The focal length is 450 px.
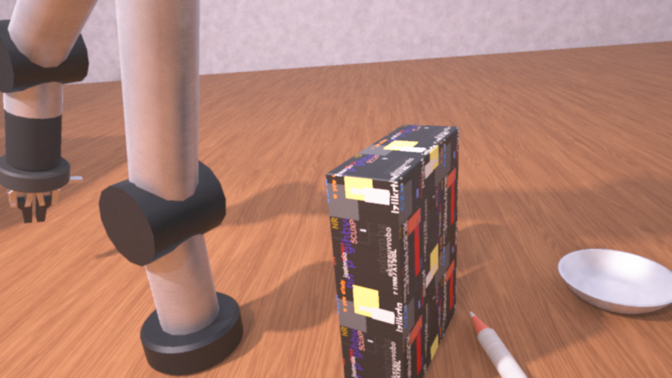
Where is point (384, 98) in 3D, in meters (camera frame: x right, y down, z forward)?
(0.193, -0.361, 1.801)

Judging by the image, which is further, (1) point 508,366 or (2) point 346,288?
(1) point 508,366

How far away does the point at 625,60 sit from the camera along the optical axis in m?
2.262

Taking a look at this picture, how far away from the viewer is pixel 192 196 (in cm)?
42.0

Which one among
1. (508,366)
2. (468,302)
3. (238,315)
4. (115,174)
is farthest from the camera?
(115,174)

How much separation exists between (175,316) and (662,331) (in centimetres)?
49.0

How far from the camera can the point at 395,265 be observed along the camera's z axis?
13.22 inches

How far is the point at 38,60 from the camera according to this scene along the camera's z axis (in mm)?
500

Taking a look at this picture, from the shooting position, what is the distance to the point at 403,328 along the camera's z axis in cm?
35.5

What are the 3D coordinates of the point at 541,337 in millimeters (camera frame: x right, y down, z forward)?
(209, 152, 461)

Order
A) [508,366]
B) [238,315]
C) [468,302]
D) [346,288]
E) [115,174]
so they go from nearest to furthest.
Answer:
[346,288]
[508,366]
[238,315]
[468,302]
[115,174]

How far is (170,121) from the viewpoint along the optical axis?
36.7 centimetres

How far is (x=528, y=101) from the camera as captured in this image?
1.532m

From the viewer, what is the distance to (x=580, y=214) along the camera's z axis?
2.343 ft

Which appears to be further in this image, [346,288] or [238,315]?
[238,315]

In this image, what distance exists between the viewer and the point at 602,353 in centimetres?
43.4

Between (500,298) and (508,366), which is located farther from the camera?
(500,298)

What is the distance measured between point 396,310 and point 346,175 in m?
0.113

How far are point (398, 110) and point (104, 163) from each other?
932 millimetres

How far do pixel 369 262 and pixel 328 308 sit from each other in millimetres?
210

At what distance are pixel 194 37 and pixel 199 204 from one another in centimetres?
15.2

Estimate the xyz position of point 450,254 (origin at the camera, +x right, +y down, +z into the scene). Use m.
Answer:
(0.117, 0.067, 0.462)

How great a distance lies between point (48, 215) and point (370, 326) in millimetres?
796
